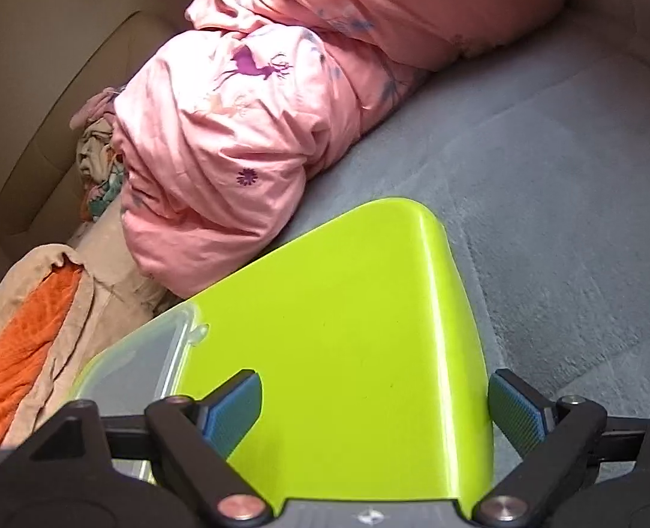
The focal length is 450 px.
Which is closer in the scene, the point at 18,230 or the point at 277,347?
the point at 277,347

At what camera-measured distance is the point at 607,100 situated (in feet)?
1.170

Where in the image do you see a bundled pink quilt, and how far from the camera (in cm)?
(311, 78), 57.3 cm

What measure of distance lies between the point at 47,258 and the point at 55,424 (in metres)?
1.008

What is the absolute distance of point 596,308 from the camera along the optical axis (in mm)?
238

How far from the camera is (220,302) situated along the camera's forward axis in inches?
10.40

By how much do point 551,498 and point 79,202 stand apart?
2.382m

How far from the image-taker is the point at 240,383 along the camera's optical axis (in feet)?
0.408

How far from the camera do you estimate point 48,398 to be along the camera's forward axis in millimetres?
714

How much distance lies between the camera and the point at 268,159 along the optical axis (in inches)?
22.06

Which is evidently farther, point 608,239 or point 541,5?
point 541,5

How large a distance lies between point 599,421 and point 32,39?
8.157 ft

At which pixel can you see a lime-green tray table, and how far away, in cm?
(347, 342), 17.4 cm

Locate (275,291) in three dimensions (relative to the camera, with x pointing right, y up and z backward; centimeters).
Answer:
(-2.6, -1.4, -23.4)

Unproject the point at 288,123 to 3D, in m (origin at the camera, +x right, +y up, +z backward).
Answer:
(-0.050, 0.181, -0.559)

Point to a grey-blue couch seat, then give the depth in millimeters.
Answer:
[641, 228], 246 millimeters

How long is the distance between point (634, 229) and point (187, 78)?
600mm

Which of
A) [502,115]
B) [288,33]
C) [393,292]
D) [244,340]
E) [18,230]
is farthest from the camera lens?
[18,230]

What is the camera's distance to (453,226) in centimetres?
40.7

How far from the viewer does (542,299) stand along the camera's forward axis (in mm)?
279
